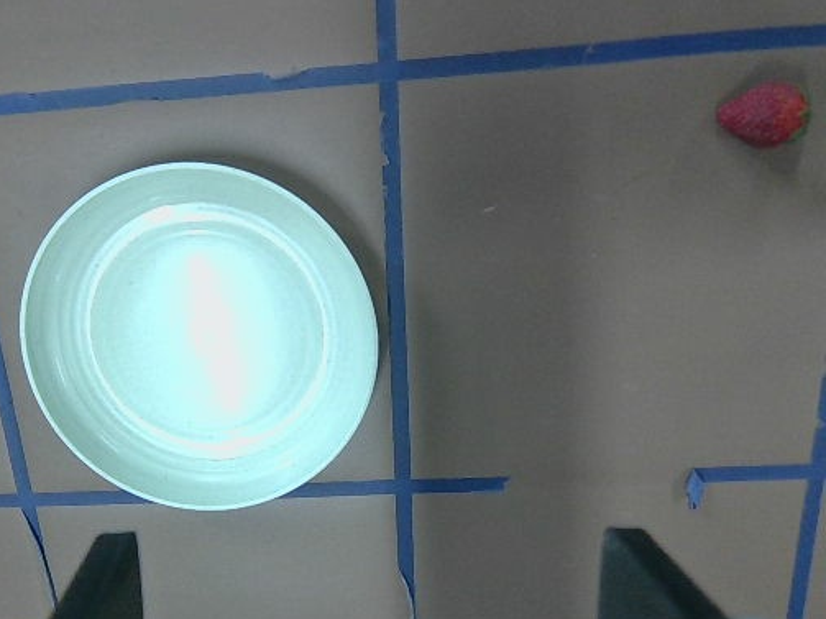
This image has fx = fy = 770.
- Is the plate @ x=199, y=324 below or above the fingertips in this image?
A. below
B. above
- B.
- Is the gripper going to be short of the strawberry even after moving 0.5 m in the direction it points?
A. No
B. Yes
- A.
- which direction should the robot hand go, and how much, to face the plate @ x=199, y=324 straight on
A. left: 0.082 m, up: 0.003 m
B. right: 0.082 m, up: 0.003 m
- A.
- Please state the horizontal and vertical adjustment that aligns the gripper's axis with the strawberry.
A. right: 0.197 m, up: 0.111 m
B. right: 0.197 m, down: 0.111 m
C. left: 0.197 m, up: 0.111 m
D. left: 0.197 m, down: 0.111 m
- A.
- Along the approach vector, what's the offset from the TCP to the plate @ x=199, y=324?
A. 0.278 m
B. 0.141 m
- A.
